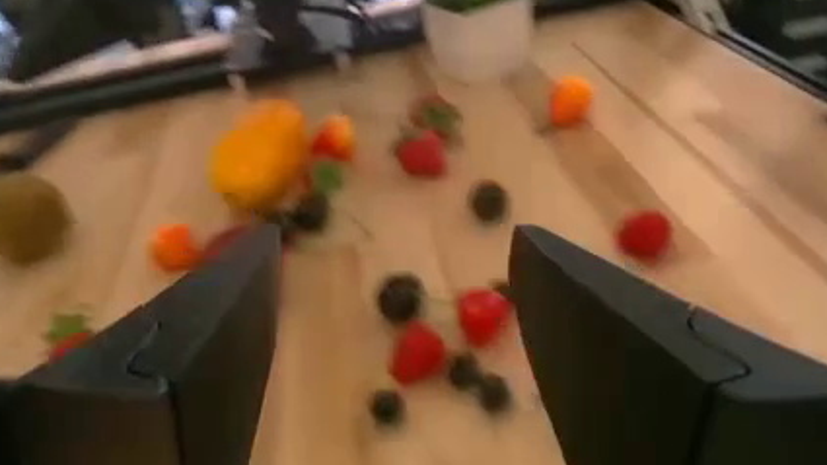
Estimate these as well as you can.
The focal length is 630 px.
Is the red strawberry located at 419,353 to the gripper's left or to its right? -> Should be right.
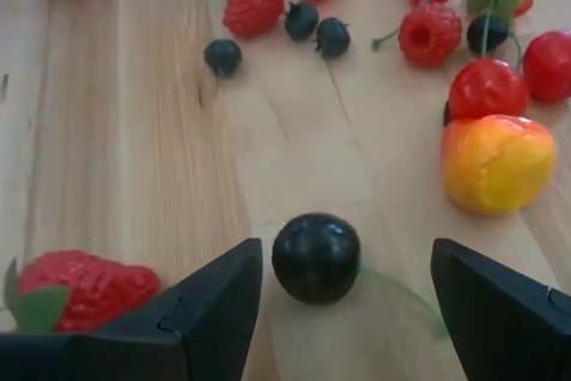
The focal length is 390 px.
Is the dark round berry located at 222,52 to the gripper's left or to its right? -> Should be left.
